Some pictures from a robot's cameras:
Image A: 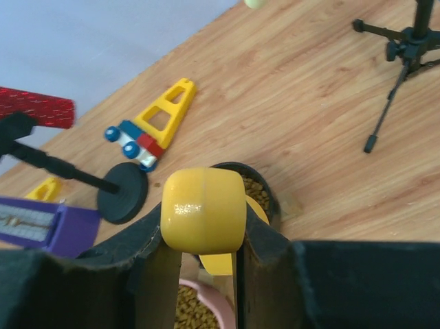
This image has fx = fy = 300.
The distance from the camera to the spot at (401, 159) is 331 millimeters.
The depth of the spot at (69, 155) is 634 millimeters.
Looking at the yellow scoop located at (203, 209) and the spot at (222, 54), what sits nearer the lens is the yellow scoop located at (203, 209).
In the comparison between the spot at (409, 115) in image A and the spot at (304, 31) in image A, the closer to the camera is the spot at (409, 115) in image A.
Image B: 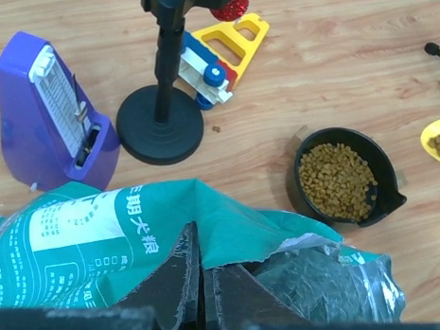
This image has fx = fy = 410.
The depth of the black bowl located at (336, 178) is 493 millimeters.
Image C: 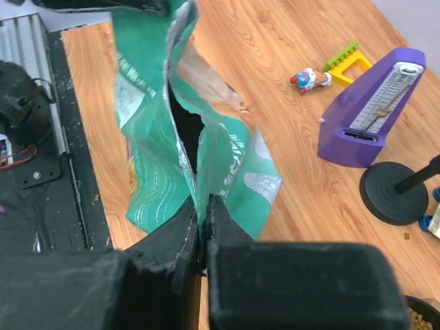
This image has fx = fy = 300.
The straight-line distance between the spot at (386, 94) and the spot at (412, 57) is 54 millimeters.
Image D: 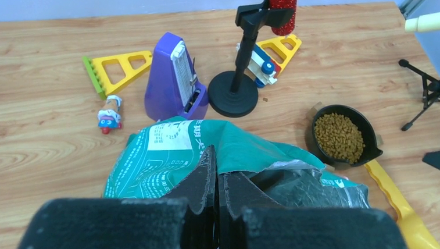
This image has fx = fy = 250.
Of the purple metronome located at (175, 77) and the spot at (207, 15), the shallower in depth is the purple metronome located at (175, 77).
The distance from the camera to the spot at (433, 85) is 549 millimeters.
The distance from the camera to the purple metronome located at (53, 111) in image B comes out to 348 millimeters.
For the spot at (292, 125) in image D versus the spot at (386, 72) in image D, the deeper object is the spot at (386, 72) in image D.
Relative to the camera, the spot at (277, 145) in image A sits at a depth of 411 millimeters.
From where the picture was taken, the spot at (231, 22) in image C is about 654 millimeters away.
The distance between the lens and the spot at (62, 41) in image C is 626 millimeters.
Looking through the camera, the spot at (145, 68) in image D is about 540 millimeters away.
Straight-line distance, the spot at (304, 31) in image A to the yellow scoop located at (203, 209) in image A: 456 millimeters.
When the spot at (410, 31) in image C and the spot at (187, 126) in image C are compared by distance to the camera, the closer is the spot at (187, 126) in image C.
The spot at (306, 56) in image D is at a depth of 612 millimeters.
